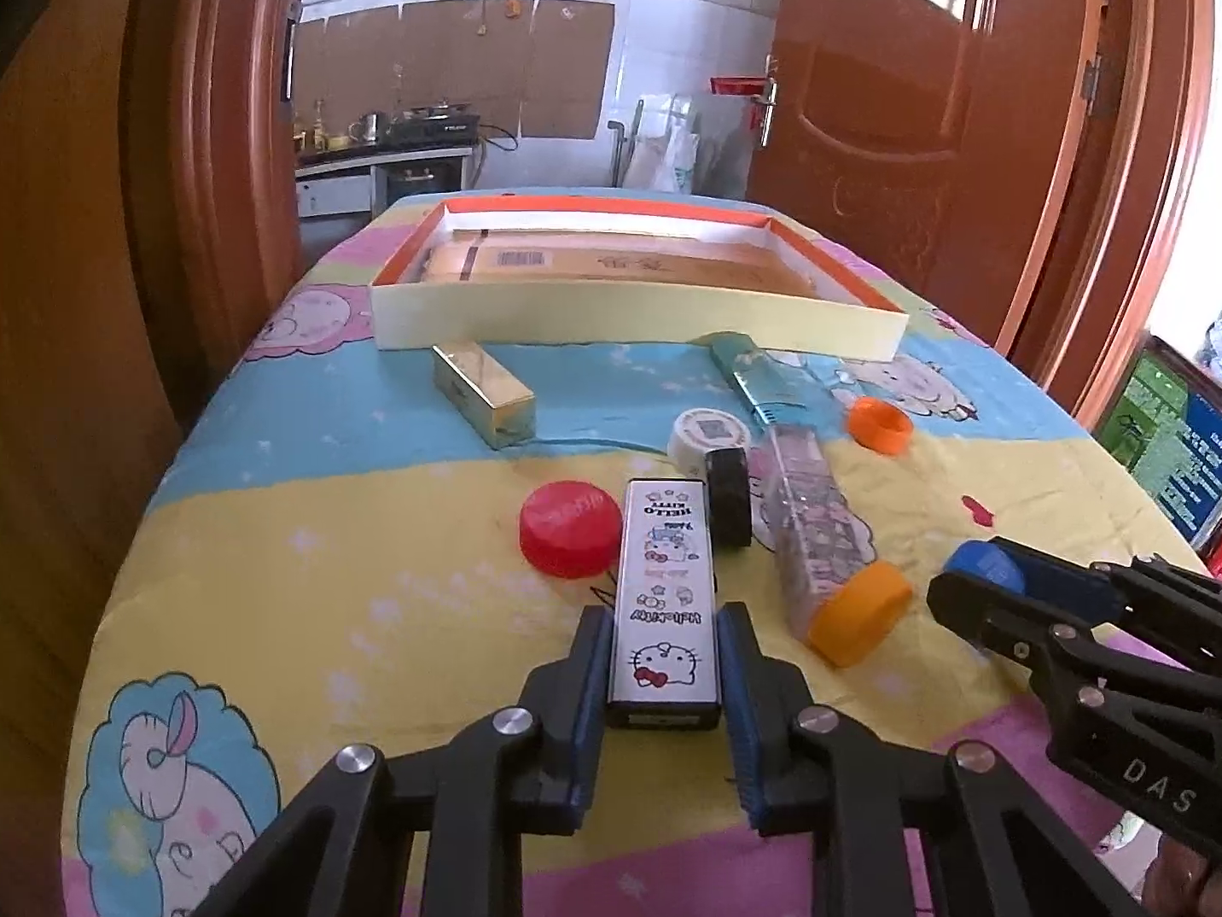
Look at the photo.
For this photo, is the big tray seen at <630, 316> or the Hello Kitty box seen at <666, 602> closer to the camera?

Going with the Hello Kitty box.

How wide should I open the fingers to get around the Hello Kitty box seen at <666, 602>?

Something like 0.9 in.

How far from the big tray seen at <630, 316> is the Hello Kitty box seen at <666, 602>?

I'd say 6.6 in.

